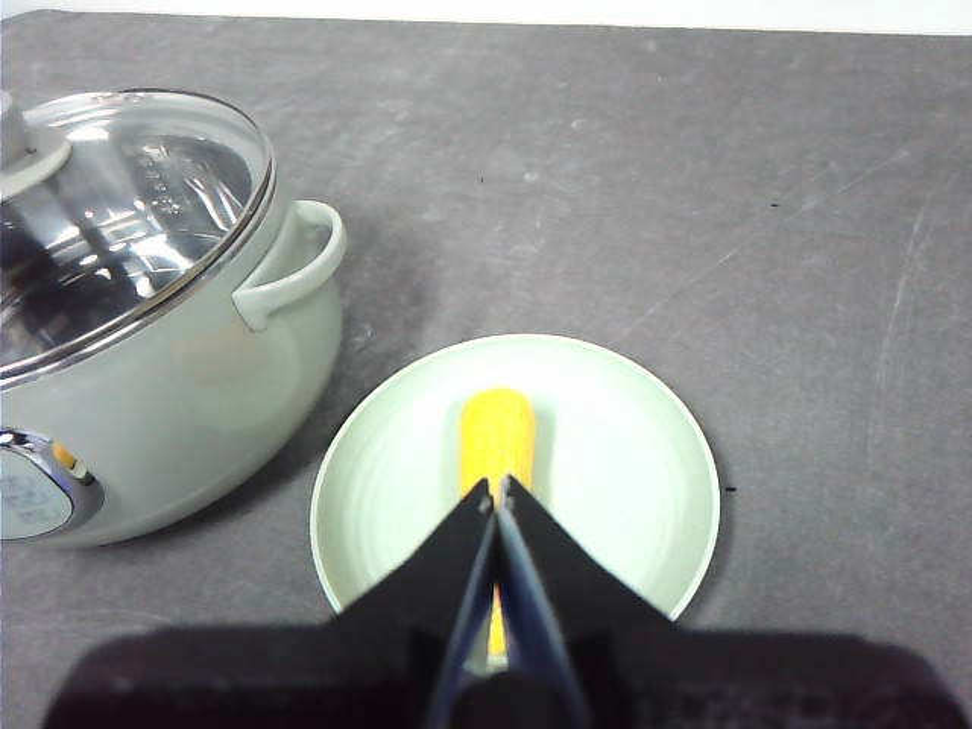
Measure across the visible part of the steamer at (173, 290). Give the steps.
Actual span ≈ 25.2 cm
Endpoints: (173, 90), (173, 523)
Span in the image = 523 - 90 = 433 px
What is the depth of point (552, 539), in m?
0.102
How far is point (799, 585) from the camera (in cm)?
31.4
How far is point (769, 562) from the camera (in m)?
0.323
